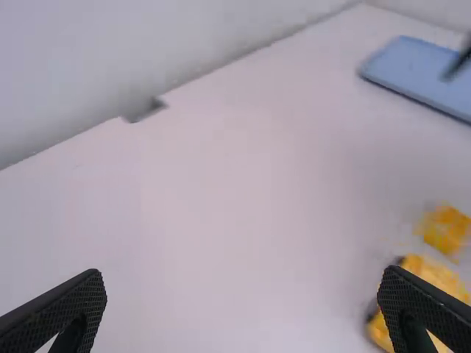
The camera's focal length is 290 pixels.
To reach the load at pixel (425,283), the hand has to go right.
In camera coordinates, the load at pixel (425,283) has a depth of 7.7 cm.
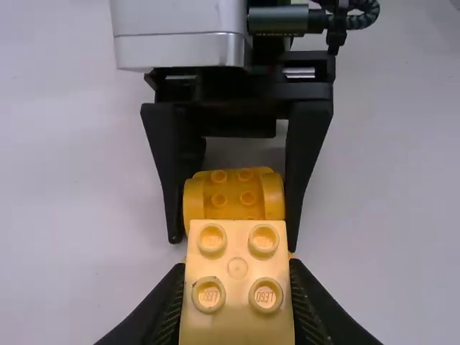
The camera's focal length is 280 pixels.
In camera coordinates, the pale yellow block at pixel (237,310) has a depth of 7.9 cm.
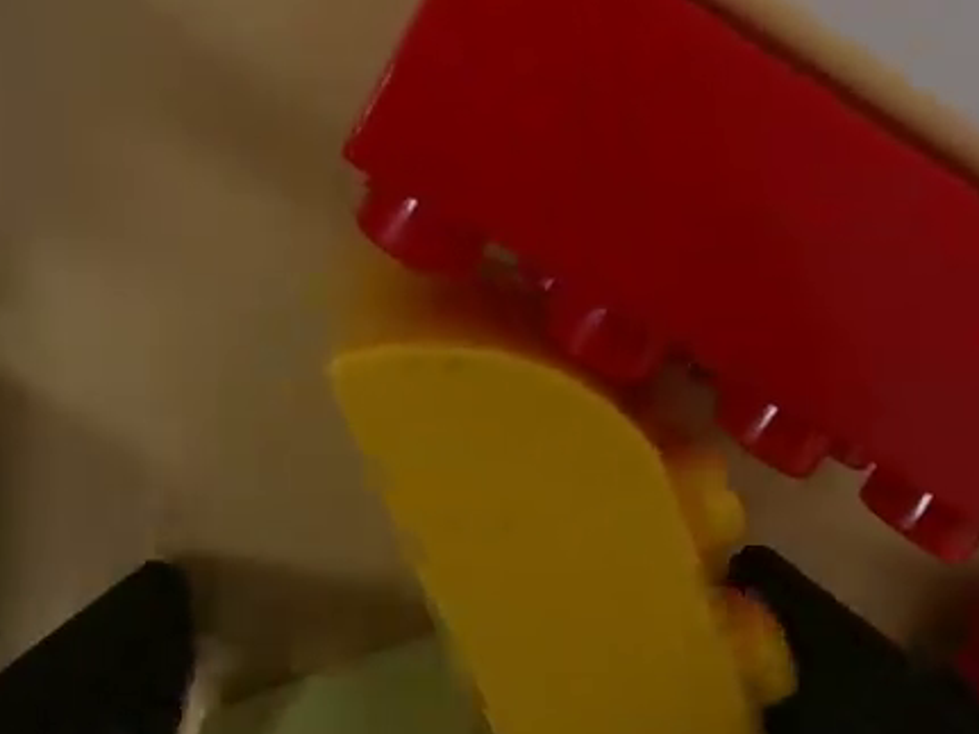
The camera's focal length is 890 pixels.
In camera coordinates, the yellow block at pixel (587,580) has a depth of 7.1 cm.
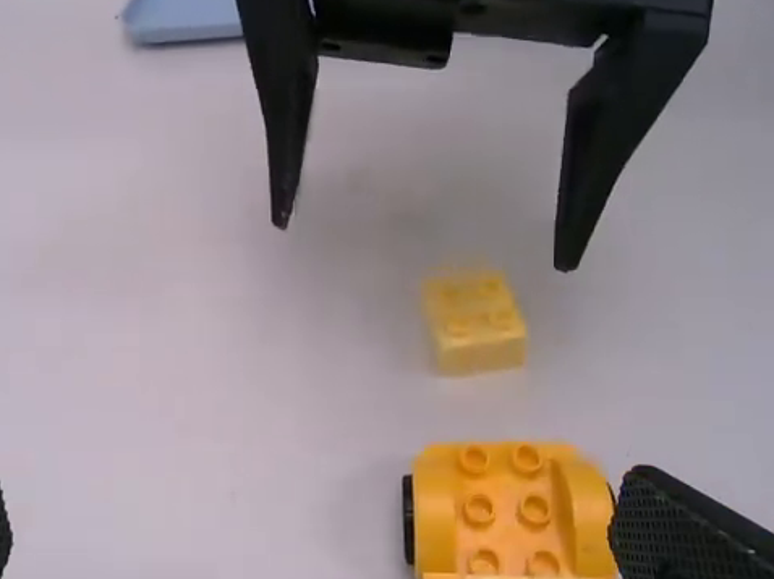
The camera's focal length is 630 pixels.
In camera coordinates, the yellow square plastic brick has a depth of 23.7 cm.
